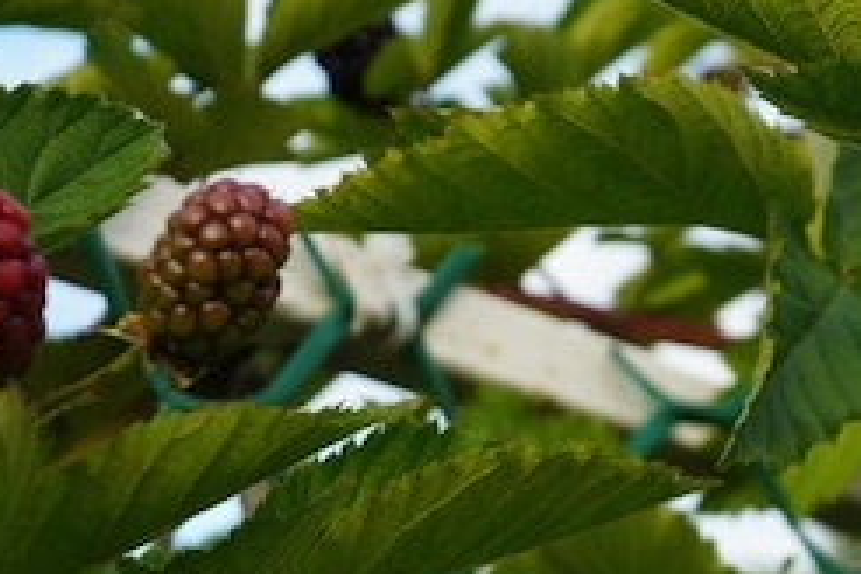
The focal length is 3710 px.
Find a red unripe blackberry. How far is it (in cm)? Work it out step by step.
Pixel: (211, 278)
Edges: (169, 369), (253, 183)
Apparent size = sqrt((253 - 169)**2 + (369 - 183)**2) = 204 px
Physical size ~ 2.1 cm
Distance = focal length * physical size / apparent size = 3710 * 2.1 / 204 = 38.2 cm
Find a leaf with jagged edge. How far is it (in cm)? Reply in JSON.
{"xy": [327, 554], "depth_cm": 36.2}
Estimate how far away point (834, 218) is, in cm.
52.2
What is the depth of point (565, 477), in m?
0.369
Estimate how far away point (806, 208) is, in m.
0.510
